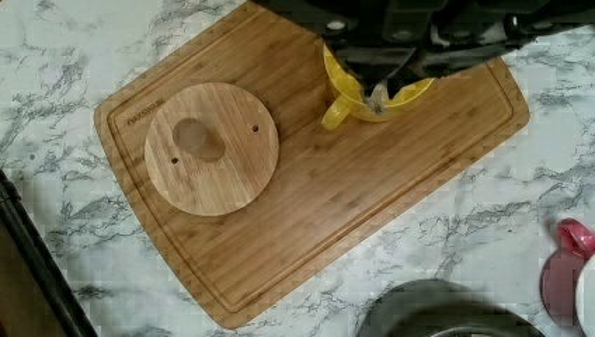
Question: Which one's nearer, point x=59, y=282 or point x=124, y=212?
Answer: point x=59, y=282

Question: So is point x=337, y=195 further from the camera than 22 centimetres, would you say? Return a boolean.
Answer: true

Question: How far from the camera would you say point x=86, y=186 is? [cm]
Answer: approximately 50.6 centimetres

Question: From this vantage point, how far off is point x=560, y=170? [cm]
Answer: approximately 45.5 centimetres

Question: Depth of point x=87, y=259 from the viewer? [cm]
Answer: approximately 49.2 centimetres

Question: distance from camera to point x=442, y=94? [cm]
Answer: approximately 46.8 centimetres

